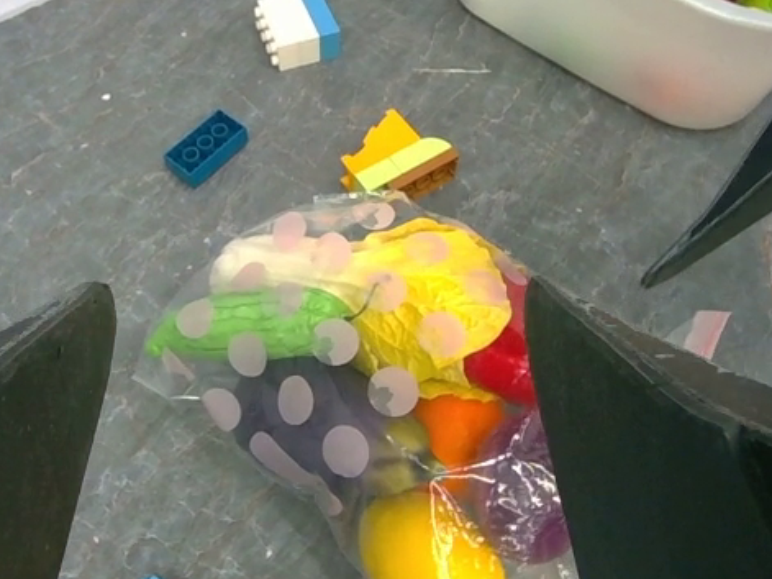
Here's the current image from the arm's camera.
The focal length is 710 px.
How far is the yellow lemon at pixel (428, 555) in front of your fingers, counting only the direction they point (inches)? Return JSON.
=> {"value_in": 0.4}
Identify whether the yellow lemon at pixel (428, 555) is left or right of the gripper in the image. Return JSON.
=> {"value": "right"}
